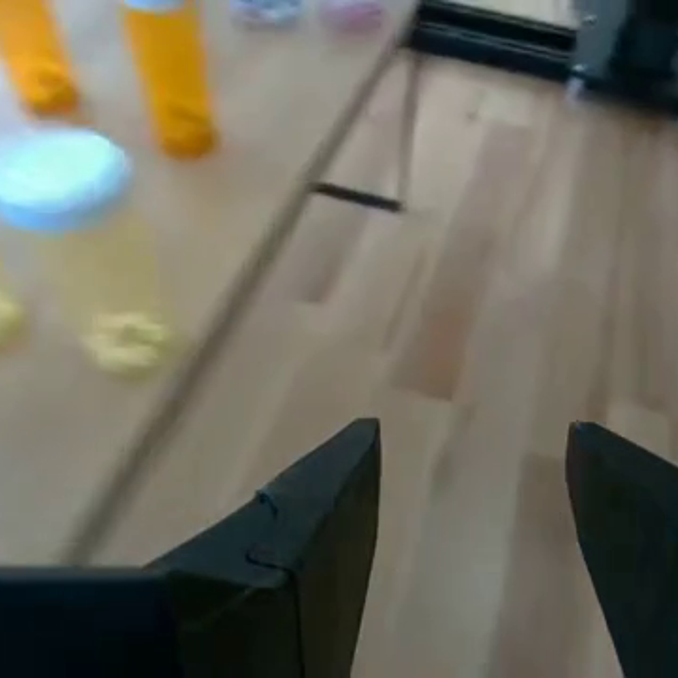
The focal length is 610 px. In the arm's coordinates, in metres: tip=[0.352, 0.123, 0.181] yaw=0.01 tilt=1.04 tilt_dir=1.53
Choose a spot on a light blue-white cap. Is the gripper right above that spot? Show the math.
Light blue-white cap: pixel (51, 176)
Spot straight below the gripper: below the picture
Offset right in the picture ≈ -0.089 m
Offset up in the picture ≈ 0.050 m
Picture right, in the arm's axes = (cos(yaw), sin(yaw)) = (cos(0.01), sin(0.01)) = (1.000, 0.010)
Picture up, in the arm's axes = (-sin(yaw), cos(yaw)) = (-0.010, 1.000)
Move = offset right × picture right + offset up × picture up = -0.089 × (1.000, 0.010) + 0.050 × (-0.010, 1.000) = (-0.089, 0.049) m
Goal = tip + move = (0.352, 0.123) + (-0.089, 0.049) = (0.263, 0.172) m
Length of the move = √((-0.089)² + 0.049²) = 0.102 m
Lined up (within 0.02 m)? 0.102 ≥ 0.02, so no
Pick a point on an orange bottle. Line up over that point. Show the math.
Orange bottle: pixel (25, 27)
Spot straight below the gripper: below the picture
Offset right in the picture ≈ -0.152 m
Offset up in the picture ≈ 0.167 m
Picture right, in the arm's axes = (cos(yaw), sin(yaw)) = (cos(0.01), sin(0.01)) = (1.000, 0.010)
Picture up, in the arm's axes = (-sin(yaw), cos(yaw)) = (-0.010, 1.000)
Move = offset right × picture right + offset up × picture up = -0.152 × (1.000, 0.010) + 0.167 × (-0.010, 1.000) = (-0.154, 0.165) m
Goal = tip + move = (0.352, 0.123) + (-0.154, 0.165) = (0.198, 0.288) m
Length of the move = √((-0.154)² + 0.165²) = 0.226 m
Lined up to begin with (within 0.02 m)? 0.226 ≥ 0.02, so no
